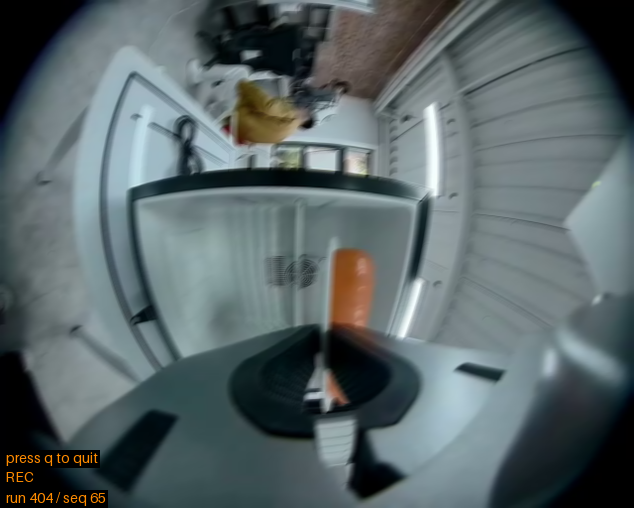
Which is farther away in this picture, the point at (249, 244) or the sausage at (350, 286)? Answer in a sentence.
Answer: The farther one is the point at (249, 244).
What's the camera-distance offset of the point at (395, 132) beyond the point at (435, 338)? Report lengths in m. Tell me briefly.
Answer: Around 0.8 m deeper.
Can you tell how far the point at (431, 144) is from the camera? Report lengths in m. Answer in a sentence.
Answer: That's 1.3 m.
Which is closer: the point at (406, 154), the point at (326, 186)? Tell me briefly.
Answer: the point at (326, 186)
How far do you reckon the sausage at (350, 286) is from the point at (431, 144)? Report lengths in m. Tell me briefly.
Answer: 2.2 m
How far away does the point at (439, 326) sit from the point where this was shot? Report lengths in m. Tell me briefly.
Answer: 1.6 m.
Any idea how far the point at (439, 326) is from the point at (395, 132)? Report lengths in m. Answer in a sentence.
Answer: The distance is about 3.6 m.
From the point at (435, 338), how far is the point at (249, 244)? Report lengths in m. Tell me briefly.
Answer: Close to 2.6 m.
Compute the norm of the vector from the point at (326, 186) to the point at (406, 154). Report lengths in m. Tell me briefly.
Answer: roughly 3.2 m
